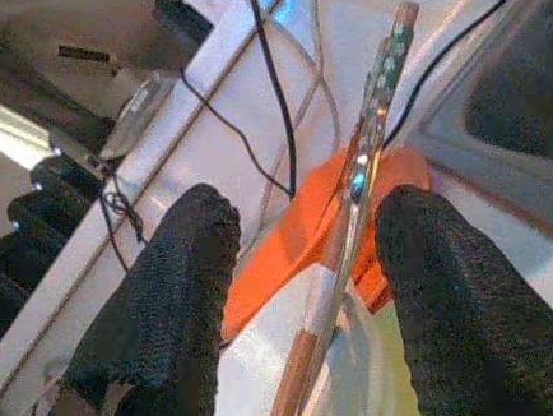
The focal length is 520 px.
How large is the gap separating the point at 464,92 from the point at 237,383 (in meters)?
0.34

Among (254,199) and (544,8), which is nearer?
(544,8)

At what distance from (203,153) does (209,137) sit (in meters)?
0.02

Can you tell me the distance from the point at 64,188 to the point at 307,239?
0.38m

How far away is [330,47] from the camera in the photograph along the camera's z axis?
550mm

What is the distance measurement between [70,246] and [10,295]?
0.465ft

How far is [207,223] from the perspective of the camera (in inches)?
3.40

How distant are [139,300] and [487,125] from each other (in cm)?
42.5

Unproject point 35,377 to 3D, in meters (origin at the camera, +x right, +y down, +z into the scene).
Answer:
(-0.332, 0.231, 0.710)

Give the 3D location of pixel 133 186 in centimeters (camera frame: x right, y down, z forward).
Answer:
(-17.2, -2.5, 61.3)

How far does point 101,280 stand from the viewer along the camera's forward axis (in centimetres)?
65.9

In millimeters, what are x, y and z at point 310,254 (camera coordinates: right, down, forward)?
(23, 31, 354)

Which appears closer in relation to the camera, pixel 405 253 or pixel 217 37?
pixel 405 253

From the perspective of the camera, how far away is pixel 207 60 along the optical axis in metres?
0.57

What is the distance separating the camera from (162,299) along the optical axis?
69 millimetres

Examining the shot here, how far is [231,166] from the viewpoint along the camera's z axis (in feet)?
1.94

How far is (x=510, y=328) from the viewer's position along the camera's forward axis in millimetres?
65

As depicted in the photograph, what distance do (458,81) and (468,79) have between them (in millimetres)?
17

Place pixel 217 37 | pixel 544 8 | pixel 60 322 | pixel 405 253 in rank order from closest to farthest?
pixel 405 253
pixel 544 8
pixel 217 37
pixel 60 322

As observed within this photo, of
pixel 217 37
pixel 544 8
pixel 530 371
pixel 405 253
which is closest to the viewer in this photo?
pixel 530 371

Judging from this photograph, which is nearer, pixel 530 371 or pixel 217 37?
pixel 530 371

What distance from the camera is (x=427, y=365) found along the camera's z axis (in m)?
0.07

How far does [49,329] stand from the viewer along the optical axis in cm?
68.8
